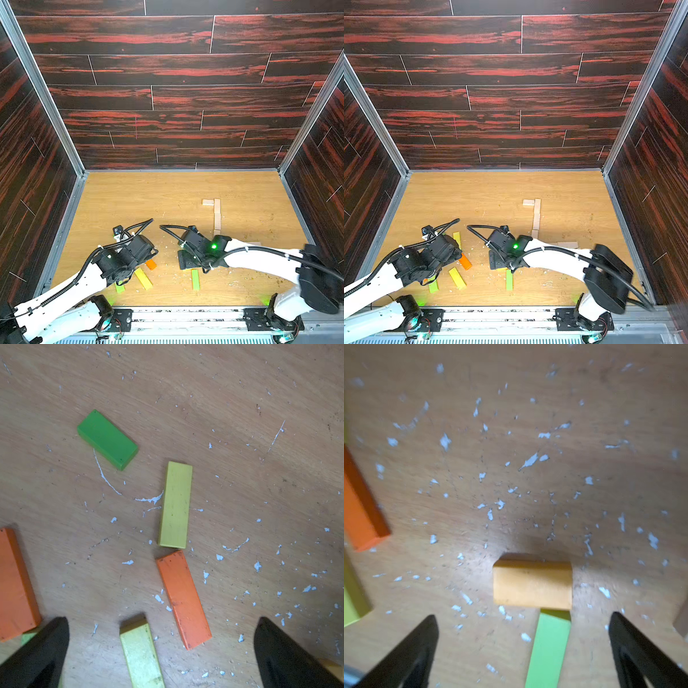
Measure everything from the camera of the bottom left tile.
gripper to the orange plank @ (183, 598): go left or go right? right
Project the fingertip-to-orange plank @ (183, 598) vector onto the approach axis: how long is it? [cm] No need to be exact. 8
